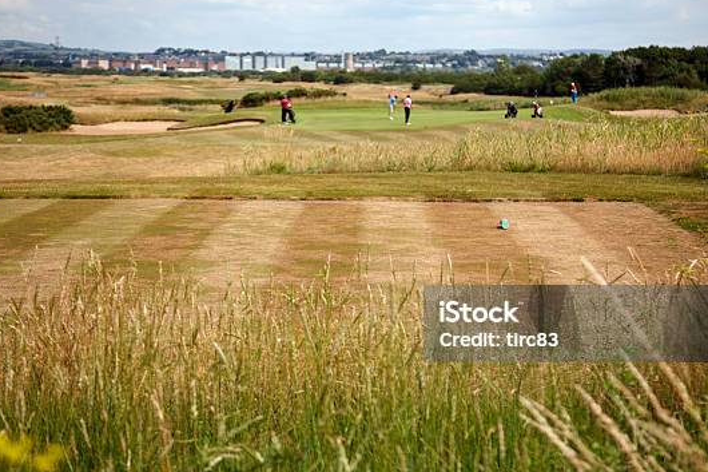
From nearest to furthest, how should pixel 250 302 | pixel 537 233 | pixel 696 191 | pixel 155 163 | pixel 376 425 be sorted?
pixel 376 425 → pixel 250 302 → pixel 537 233 → pixel 696 191 → pixel 155 163

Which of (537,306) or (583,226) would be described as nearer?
(537,306)

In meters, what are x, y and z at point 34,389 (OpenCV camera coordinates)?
(-1.61, 0.77, 5.27)

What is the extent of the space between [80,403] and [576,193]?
40.7 ft

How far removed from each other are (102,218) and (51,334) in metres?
8.28

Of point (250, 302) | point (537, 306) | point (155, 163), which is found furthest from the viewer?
point (155, 163)

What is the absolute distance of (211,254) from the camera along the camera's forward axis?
11159 mm

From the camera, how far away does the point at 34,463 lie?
4.36 m

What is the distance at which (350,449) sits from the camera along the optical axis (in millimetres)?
4436

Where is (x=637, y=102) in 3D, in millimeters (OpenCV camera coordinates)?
(15233, -7169, 56442)

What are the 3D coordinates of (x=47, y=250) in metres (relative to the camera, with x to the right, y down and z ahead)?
(-3.35, 0.16, 11.47)

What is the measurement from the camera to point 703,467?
2675 millimetres

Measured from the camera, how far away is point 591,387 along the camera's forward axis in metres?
5.34

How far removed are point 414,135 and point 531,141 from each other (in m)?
12.0

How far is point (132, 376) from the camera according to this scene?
4.97 meters

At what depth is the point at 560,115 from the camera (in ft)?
150

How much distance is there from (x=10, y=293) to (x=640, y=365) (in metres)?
6.04

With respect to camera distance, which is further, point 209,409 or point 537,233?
point 537,233

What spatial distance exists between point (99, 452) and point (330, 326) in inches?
67.2

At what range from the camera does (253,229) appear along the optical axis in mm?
12847

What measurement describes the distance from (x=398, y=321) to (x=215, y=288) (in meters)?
4.60

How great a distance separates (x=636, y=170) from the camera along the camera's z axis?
20.6m

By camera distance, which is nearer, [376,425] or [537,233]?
[376,425]
